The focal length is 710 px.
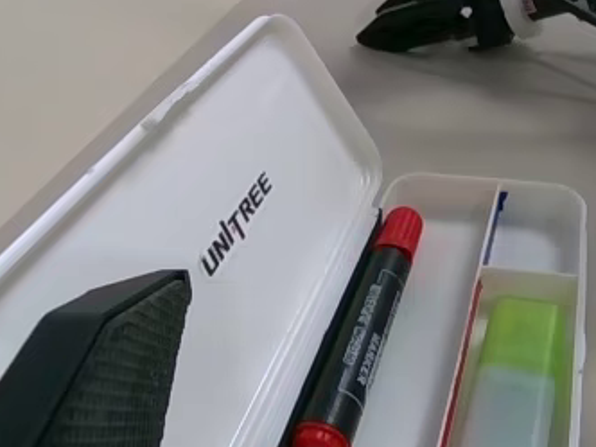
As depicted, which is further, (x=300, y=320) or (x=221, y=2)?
(x=221, y=2)

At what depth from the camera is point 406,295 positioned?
0.889ft

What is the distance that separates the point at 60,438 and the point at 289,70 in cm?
23.5

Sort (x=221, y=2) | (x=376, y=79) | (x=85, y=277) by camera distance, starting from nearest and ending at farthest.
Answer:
(x=85, y=277) < (x=376, y=79) < (x=221, y=2)

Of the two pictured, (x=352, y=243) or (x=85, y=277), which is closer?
(x=85, y=277)

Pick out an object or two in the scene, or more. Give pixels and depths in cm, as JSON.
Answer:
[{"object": "marker", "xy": [356, 338], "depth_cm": 23.7}]

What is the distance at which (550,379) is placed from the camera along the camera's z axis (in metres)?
0.21

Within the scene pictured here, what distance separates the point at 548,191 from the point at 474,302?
0.245 ft

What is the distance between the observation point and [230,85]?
0.25 metres

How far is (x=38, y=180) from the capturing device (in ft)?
1.24

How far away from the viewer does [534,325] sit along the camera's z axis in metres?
0.23

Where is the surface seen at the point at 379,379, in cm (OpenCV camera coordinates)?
(2.8, 5.4, 23.9)

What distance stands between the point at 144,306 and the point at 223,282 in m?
0.13

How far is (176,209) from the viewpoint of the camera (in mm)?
215

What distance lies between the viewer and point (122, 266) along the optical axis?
193 millimetres

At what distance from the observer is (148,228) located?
20.4cm

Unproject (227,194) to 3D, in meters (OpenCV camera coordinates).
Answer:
(-0.022, -0.009, 0.235)

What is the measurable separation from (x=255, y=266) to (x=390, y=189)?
9.8cm
